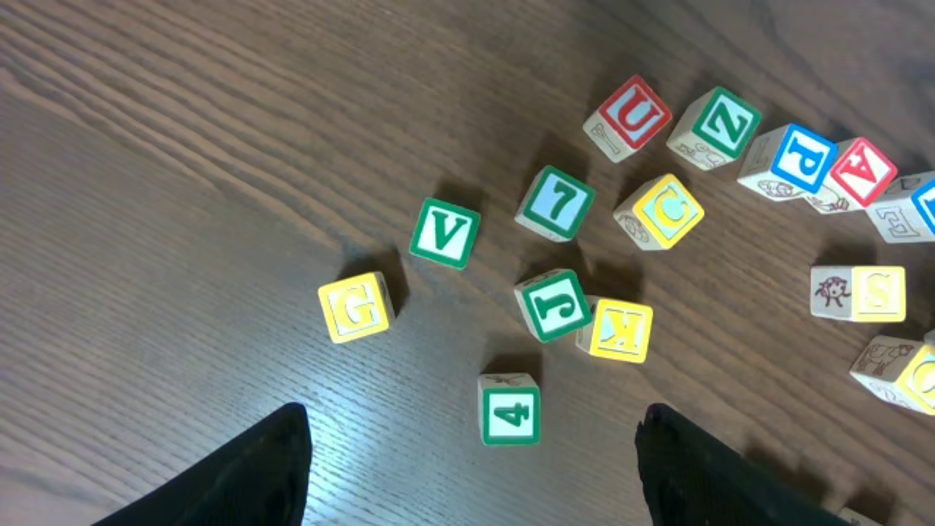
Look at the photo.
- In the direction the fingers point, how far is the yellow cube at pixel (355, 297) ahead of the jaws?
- 138 mm
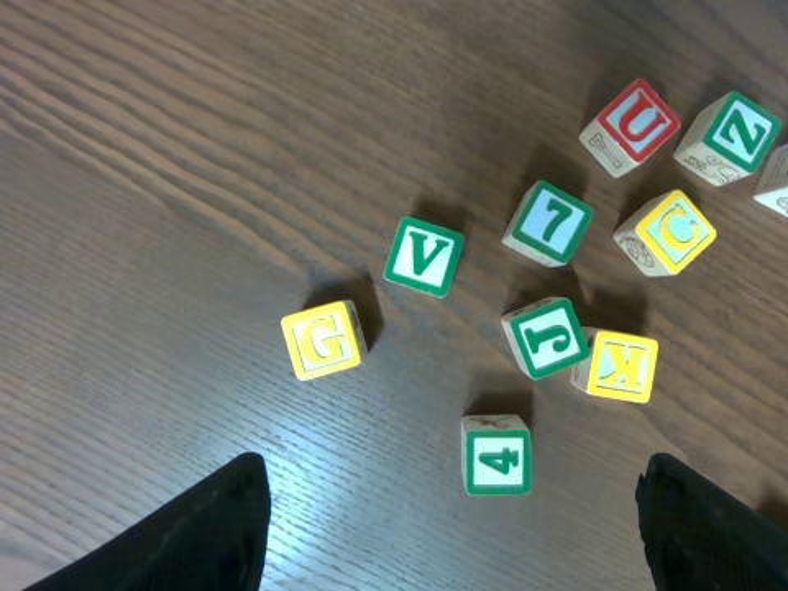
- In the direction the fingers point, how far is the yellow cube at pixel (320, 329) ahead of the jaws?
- 138 mm
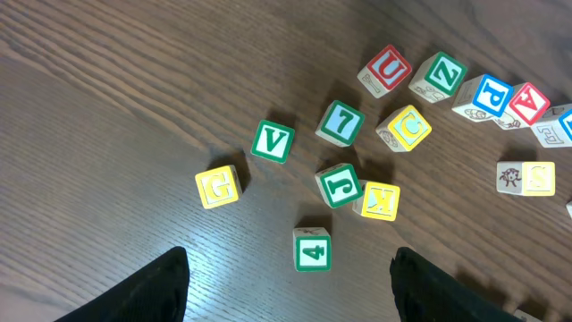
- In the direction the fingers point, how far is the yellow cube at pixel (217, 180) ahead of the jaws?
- 138 mm
